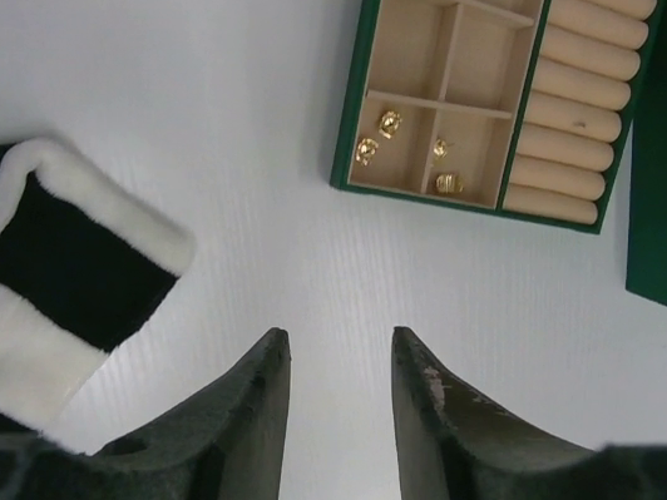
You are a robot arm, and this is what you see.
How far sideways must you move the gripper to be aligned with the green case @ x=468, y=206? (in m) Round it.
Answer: 0.07 m right to line up with the green case @ x=468, y=206.
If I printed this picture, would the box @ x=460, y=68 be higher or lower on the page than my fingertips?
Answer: In the picture, the box @ x=460, y=68 appears higher than the fingertips.
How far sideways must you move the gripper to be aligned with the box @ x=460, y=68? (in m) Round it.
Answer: 0.06 m right to line up with the box @ x=460, y=68.
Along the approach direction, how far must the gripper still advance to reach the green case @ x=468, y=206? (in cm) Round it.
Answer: 13 cm ahead.
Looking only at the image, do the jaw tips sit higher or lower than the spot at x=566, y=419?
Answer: In the image, the jaw tips appear higher than the spot at x=566, y=419.
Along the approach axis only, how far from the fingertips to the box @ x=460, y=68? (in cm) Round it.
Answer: 18 cm from the fingertips.
